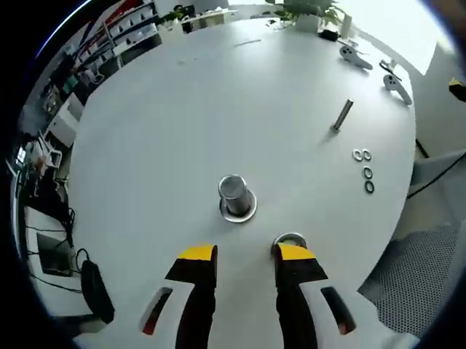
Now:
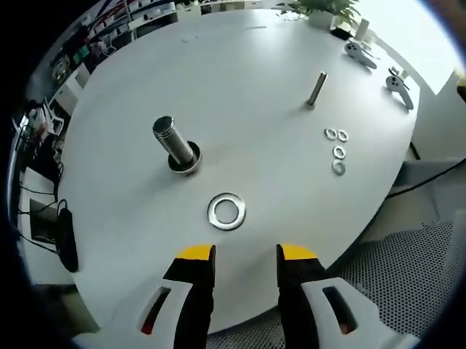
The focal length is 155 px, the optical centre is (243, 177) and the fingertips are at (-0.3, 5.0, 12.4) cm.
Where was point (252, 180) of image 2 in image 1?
[302, 213]
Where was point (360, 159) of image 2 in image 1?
[383, 173]
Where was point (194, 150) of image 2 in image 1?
[247, 197]
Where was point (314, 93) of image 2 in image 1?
[340, 118]
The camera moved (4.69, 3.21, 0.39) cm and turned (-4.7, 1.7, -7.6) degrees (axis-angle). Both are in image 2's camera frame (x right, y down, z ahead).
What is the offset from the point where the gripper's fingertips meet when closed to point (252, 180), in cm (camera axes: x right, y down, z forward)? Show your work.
In image 1: (302, 213)
Lens distortion: too large to triangulate
Depth ≈ 15.2 cm
Right of the camera = (x - centre x) · depth / focal length = (252 - 243) · 15.2 / 155 = 0.9 cm
Down from the camera = (y - centre y) · depth / focal length = (180 - 177) · 15.2 / 155 = 0.3 cm
Offset = (right, down, depth) - fingertips = (0.9, 0.3, 15.2) - (-0.3, 5.0, 12.4) = (1.2, -4.7, 2.8) cm
Would closing now pinch that exact spot? no
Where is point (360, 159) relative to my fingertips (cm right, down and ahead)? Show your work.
In image 1: (383, 173)
Lens distortion: too large to triangulate
Depth ≈ 16.2 cm
Right of the camera ≈ 15.6 cm
Down from the camera ≈ -2.4 cm
Offset = (right, down, depth) - fingertips = (15.6, -2.4, 16.2) - (-0.3, 5.0, 12.4) = (15.9, -7.4, 3.8) cm
Would closing now pinch that exact spot? no
